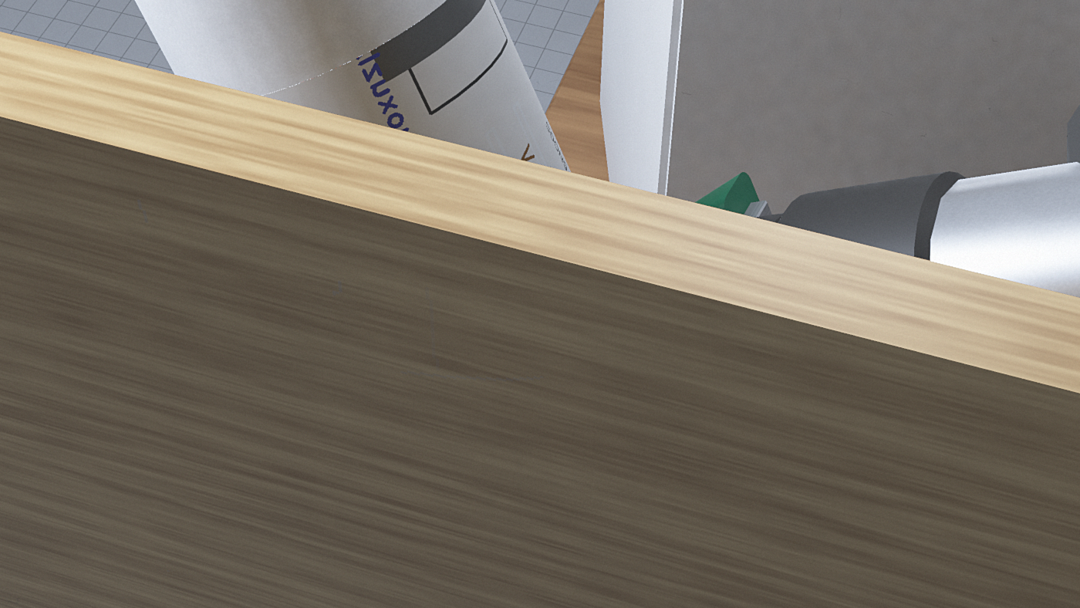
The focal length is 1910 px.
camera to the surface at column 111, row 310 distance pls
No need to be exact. 37 centimetres
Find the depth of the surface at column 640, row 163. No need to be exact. 84 centimetres
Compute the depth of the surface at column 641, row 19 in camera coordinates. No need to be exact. 82 centimetres
